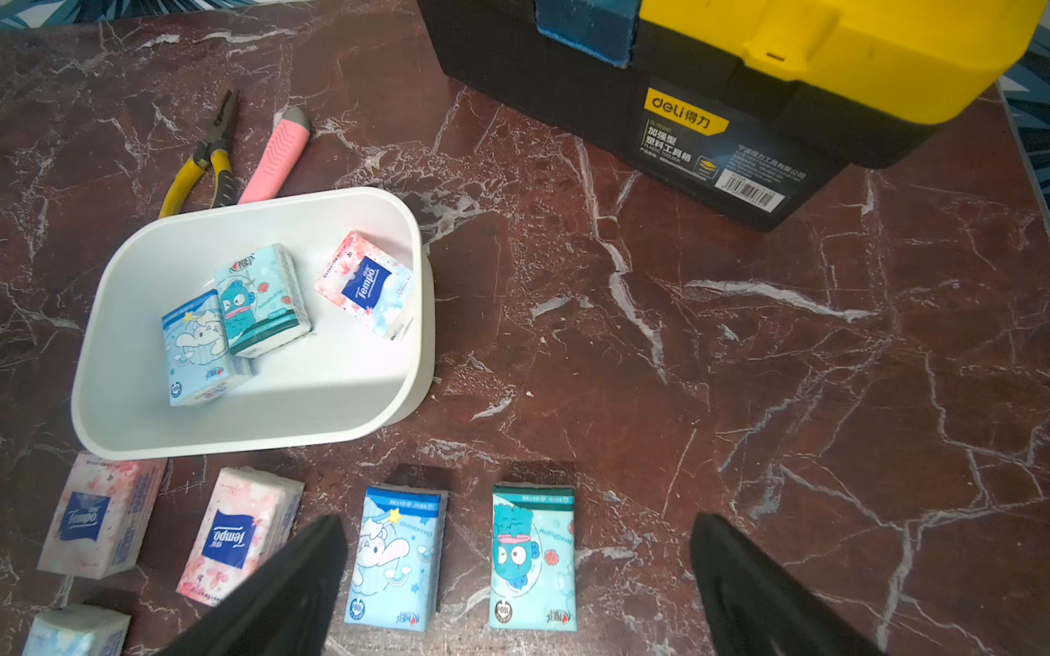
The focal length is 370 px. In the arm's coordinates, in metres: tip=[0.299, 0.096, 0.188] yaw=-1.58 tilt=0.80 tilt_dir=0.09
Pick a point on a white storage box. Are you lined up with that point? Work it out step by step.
White storage box: at (228, 440)
Where the gripper would land if it went straight down: (541, 489)
Gap right in the picture ≈ -0.199 m
Gap up in the picture ≈ 0.026 m
Picture right, in the arm's axes = (cos(yaw), sin(yaw)) = (cos(-1.58), sin(-1.58)) = (-0.009, -1.000)
Picture up, in the arm's axes = (-sin(yaw), cos(yaw)) = (1.000, -0.009)
Move = gap right · picture right + gap up · picture up = -0.199 · (-0.009, -1.000) + 0.026 · (1.000, -0.009) = (0.028, 0.199) m
Goal = tip + move = (0.299, 0.096) + (0.028, 0.199) = (0.327, 0.295) m
Distance to move = √(0.028² + 0.199²) = 0.201 m
Lined up (within 0.02 m)? 0.201 ≥ 0.02, so no
